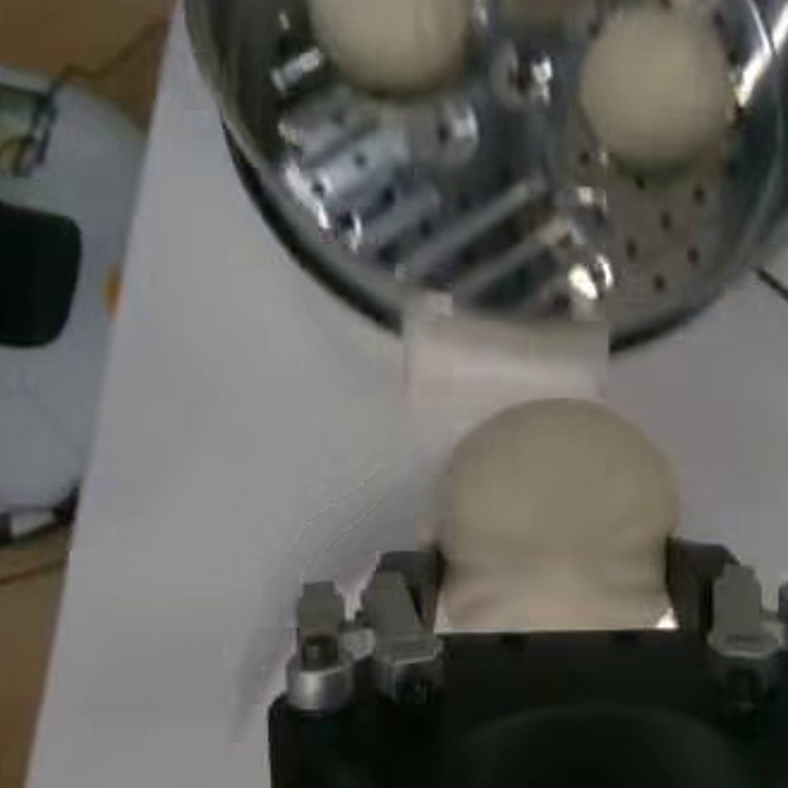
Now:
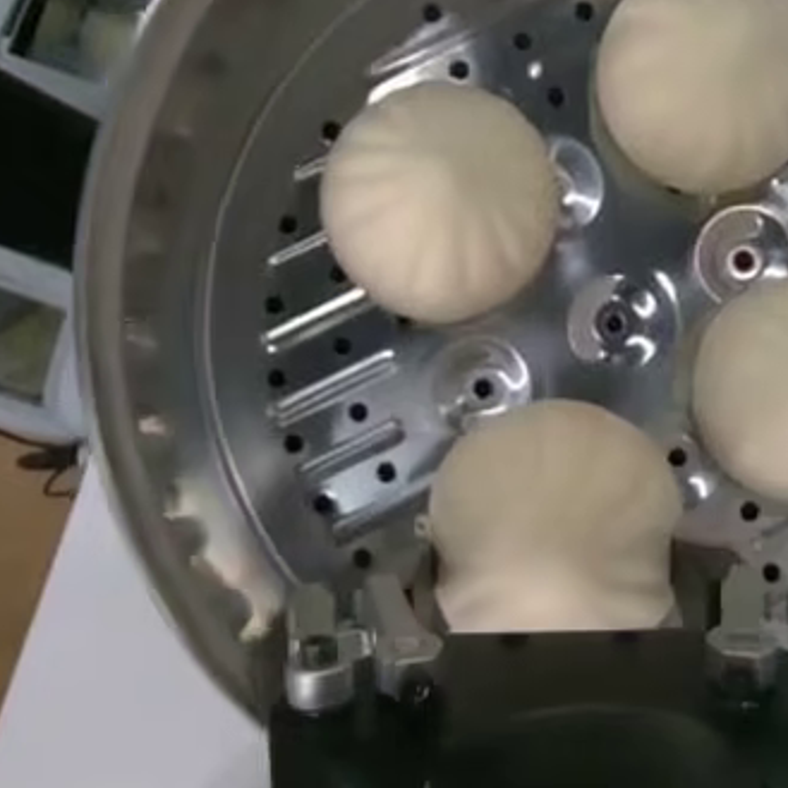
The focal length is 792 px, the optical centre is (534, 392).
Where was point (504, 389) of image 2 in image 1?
[457, 131]
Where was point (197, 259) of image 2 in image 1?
[229, 64]
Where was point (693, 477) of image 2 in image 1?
[598, 168]
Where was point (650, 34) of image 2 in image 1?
out of view
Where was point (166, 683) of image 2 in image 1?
[209, 525]
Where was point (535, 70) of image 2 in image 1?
out of view
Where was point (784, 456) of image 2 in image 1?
[650, 98]
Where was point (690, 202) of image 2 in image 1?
out of view
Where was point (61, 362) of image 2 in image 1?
out of view
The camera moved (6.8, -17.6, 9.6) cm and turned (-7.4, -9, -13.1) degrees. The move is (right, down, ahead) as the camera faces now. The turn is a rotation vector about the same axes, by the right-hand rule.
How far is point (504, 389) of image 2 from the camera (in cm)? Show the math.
In image 1: (457, 131)
Lens distortion: small
Corrected for the turn = (457, 131) rotated by (7.4, 9, 13.1) degrees = (657, 15)
Parallax in y = 15 - 389 = -374 px
Pixels from centre = 15 - 392 = -377 px
Depth = (focal length * move down - pixels from centre * move ahead) / parallax = (792 * (-17.6) - (-377) * 9.6) / (-374) = (-13939.2 - (-3619.2)) / (-374) = -10320 / (-374) = 27.6 cm
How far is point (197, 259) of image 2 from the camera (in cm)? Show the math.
In image 1: (229, 64)
Lens distortion: small
Corrected for the turn = (229, 64) rotated by (7.4, 9, 13.1) degrees = (443, -96)
Parallax in y = -96 - 259 = -355 px
Pixels from centre = -96 - 392 = -488 px
Depth = (focal length * move down - pixels from centre * move ahead) / parallax = (792 * (-17.6) - (-488) * 9.6) / (-355) = (-13939.2 - (-4684.8)) / (-355) = -9254.4 / (-355) = 26.1 cm
